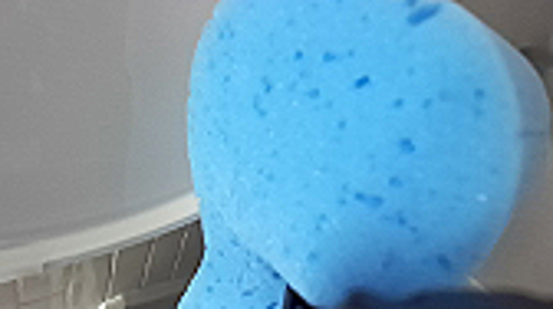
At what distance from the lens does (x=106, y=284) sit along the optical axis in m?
0.637

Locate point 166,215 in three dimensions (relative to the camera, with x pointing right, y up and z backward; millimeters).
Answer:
(-75, -43, -210)

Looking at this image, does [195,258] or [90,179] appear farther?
[195,258]

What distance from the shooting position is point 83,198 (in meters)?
0.189

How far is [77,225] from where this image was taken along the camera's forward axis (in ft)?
0.625

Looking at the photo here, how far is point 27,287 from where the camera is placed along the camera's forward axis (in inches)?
20.45

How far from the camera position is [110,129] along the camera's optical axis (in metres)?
0.191

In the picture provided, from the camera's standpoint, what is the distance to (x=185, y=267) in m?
0.786

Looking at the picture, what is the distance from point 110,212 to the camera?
199 millimetres

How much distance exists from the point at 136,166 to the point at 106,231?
0.049 metres

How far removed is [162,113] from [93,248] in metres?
0.100

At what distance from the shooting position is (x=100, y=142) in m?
0.189

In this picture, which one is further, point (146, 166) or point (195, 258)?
point (195, 258)

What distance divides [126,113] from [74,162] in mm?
45

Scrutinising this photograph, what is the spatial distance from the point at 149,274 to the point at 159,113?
25.17 inches

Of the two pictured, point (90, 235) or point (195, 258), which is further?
point (195, 258)

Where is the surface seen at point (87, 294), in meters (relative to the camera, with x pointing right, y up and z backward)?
(-0.392, -0.297, -0.616)

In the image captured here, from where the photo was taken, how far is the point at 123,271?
2.119 ft

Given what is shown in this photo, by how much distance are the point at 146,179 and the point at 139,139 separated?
0.094 ft

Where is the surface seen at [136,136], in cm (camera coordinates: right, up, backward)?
(-9.1, 1.4, -19.7)

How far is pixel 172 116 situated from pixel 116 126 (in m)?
0.037
